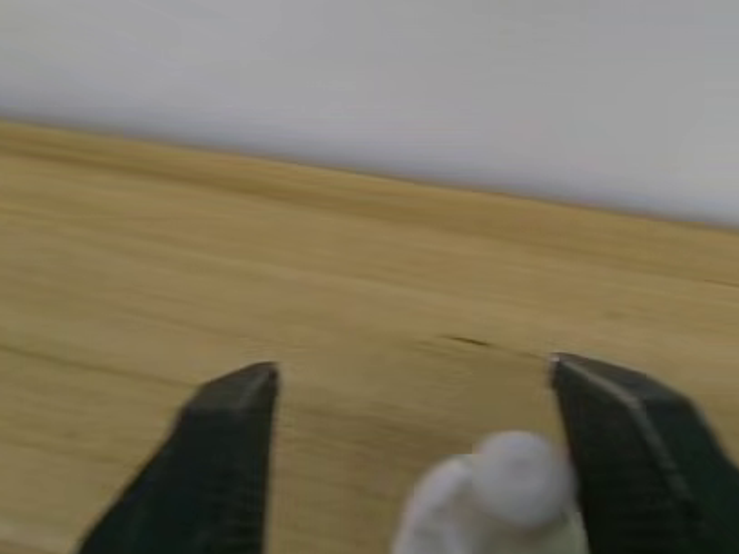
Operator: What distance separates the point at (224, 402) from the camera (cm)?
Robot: 7.8 cm
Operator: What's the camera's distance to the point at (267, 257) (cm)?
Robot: 15.6 cm
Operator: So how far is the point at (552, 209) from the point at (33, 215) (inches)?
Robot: 4.7 in
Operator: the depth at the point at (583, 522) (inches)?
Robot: 3.5 in
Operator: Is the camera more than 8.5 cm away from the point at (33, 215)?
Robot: yes
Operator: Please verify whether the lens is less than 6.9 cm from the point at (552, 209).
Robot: no
